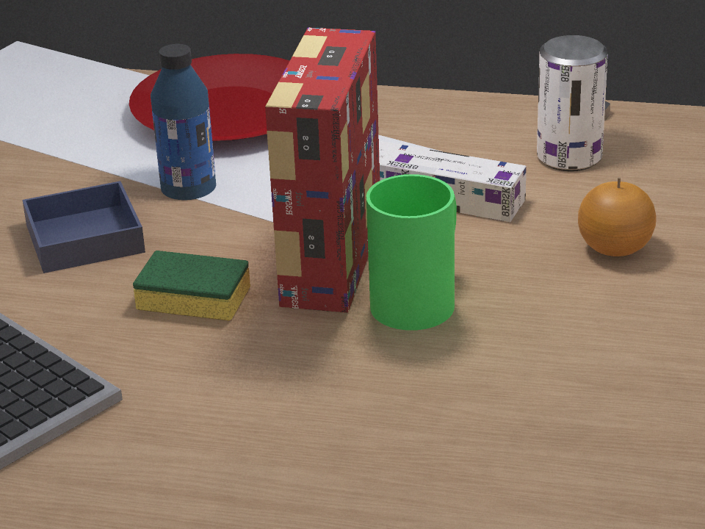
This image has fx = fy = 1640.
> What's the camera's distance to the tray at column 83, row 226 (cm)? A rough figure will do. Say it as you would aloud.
One hundred fifty-eight centimetres
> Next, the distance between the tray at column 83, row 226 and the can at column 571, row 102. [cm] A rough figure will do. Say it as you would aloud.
Forty-nine centimetres
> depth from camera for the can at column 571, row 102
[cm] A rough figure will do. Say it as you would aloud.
One hundred sixty centimetres
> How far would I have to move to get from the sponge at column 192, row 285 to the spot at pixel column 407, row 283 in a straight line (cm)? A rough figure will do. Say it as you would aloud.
Nineteen centimetres
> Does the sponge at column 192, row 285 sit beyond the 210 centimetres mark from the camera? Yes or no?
No
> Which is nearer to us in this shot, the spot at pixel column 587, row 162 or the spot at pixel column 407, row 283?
The spot at pixel column 407, row 283
